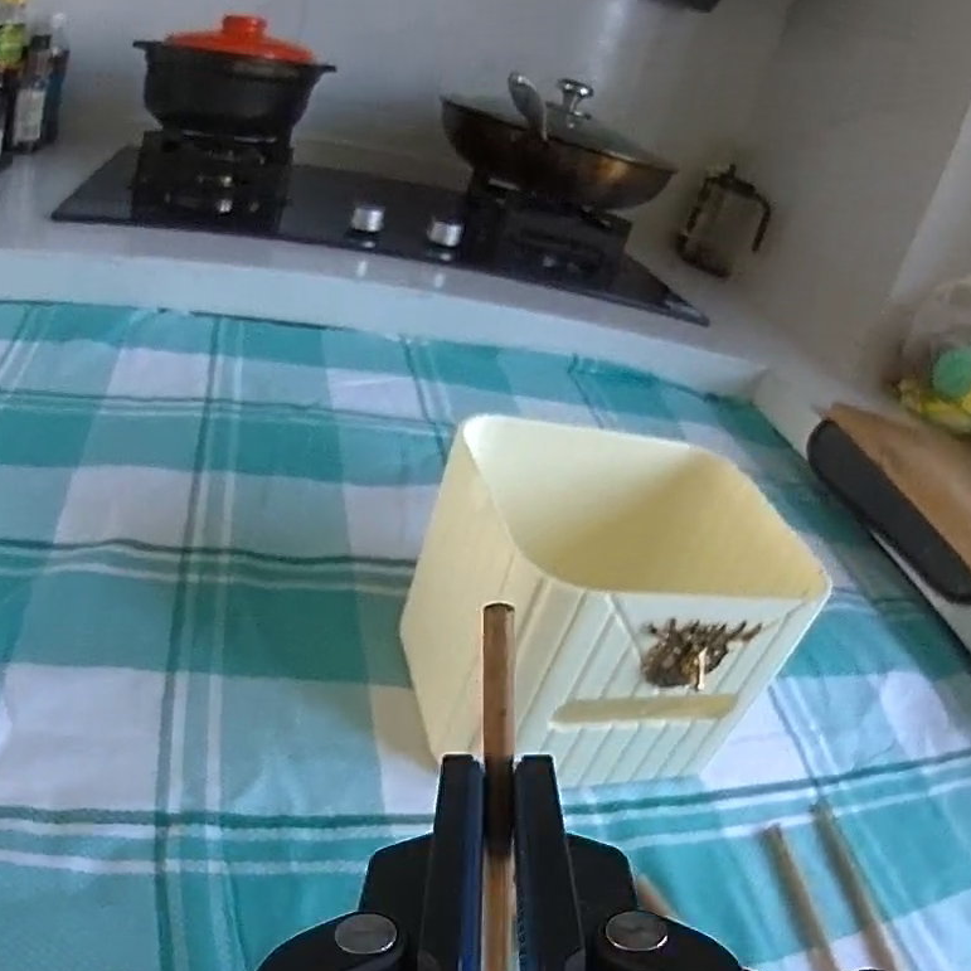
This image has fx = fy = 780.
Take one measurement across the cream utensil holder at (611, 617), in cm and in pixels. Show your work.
Physical size ≈ 18.4 cm
Opposite edges: (569, 788), (659, 439)
Size in pixels = √((659 − 569)² + (788 − 439)²) = 360 px
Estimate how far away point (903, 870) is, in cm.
37.3
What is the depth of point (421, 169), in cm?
112.2
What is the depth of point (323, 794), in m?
0.320
